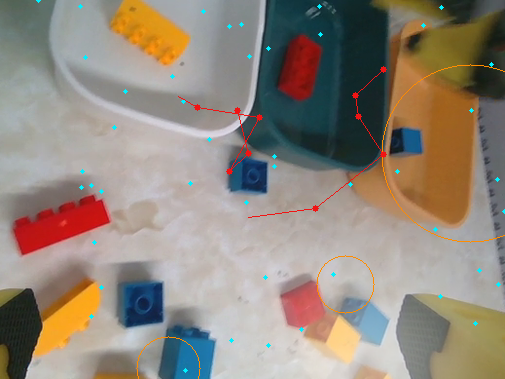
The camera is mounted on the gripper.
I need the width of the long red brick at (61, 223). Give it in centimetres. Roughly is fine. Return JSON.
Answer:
{"result_cm": 2}
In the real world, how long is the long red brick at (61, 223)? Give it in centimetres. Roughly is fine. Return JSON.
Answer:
{"result_cm": 6}
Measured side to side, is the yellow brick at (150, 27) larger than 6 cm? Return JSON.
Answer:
{"result": false}
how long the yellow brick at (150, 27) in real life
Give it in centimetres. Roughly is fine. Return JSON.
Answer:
{"result_cm": 6}
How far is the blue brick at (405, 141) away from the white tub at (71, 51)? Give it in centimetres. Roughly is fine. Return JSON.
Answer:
{"result_cm": 39}
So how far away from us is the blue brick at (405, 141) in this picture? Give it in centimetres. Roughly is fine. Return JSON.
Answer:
{"result_cm": 47}
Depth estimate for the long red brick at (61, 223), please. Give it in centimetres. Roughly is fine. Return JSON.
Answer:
{"result_cm": 27}
